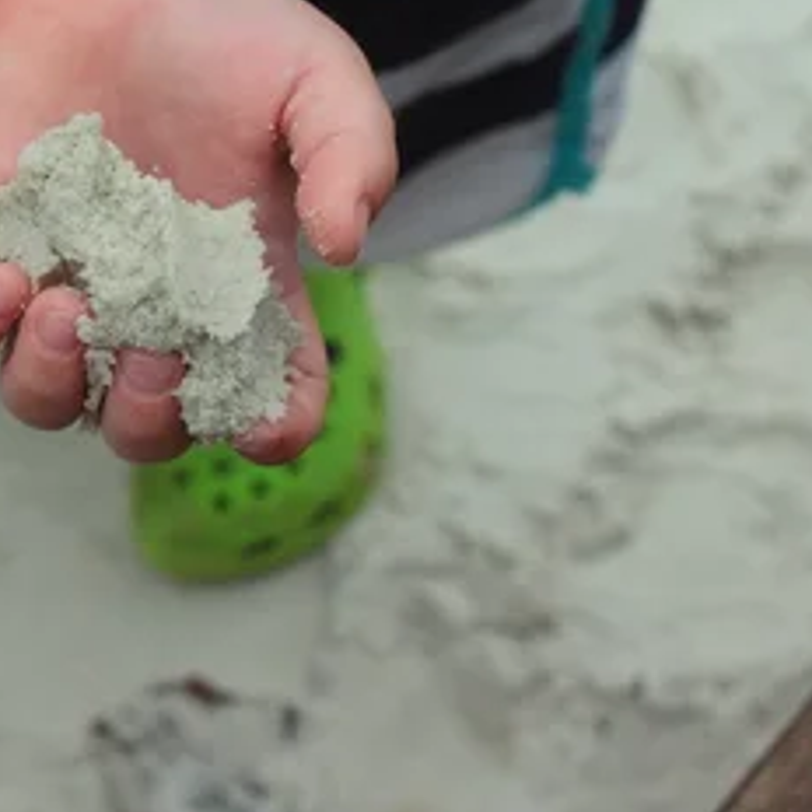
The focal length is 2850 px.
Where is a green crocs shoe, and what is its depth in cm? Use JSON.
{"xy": [274, 498], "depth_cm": 68.3}
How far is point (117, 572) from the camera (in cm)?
71.0
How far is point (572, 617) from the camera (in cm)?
69.7
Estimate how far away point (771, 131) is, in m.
0.77
